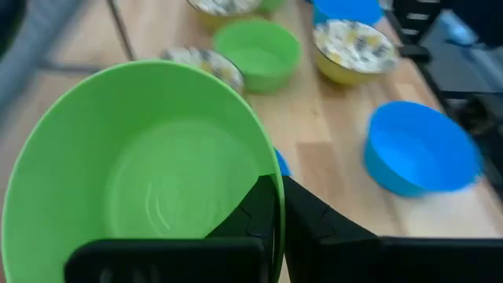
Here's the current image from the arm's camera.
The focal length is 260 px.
The distance between the lens and the green mini bowl at (259, 45) is 40 cm.
The blue mini bowl at (423, 159) is roughly 12 cm across.
The blue mini bowl at (423, 159) is at a depth of 33 cm.
